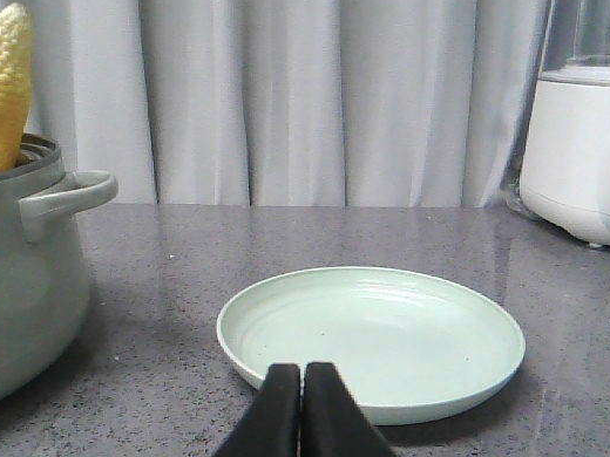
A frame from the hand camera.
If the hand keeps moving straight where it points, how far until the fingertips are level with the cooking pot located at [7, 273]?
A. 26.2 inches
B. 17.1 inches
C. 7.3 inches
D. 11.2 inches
C
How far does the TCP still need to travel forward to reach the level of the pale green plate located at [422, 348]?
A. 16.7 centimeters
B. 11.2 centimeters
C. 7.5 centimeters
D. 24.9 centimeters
D
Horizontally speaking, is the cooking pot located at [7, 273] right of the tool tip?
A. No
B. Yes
A
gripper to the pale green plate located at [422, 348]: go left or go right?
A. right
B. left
A
